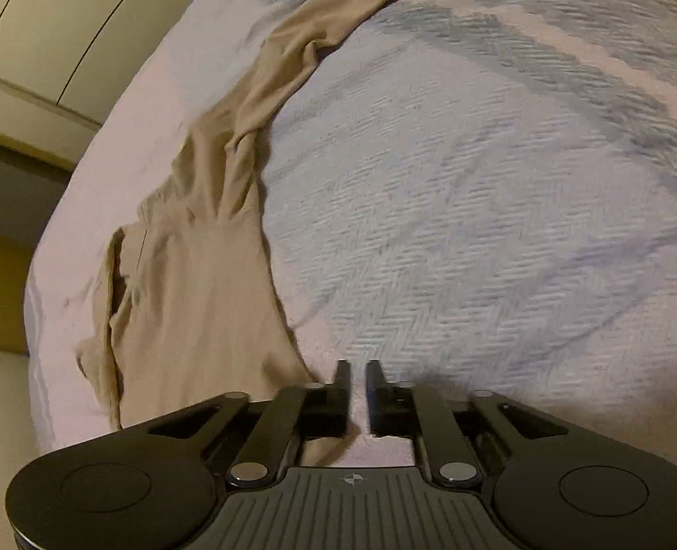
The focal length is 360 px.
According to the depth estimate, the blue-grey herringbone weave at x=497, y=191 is 0.206 metres from the camera.
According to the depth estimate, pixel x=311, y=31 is 0.333 metres from the camera.
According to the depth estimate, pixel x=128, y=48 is 1.298 metres from the camera.
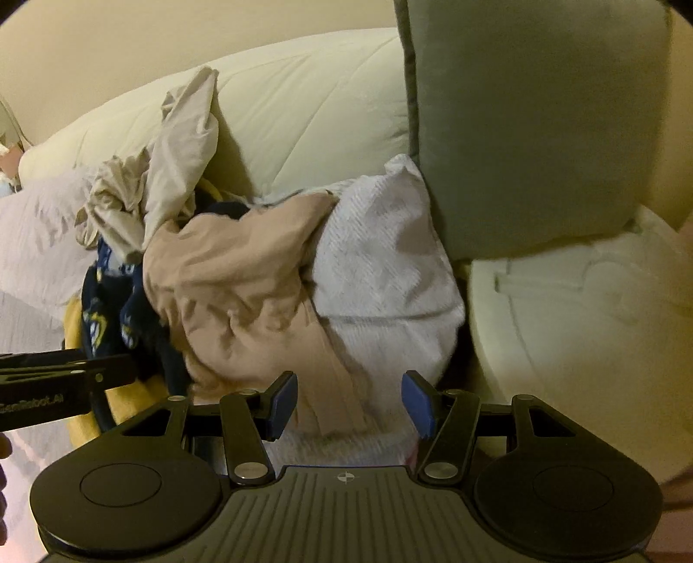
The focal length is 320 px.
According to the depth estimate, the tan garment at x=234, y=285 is 0.305 metres from the camera.
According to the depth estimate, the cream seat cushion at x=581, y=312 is 0.353 metres from the camera.
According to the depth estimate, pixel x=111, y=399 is 0.257 metres from the camera.
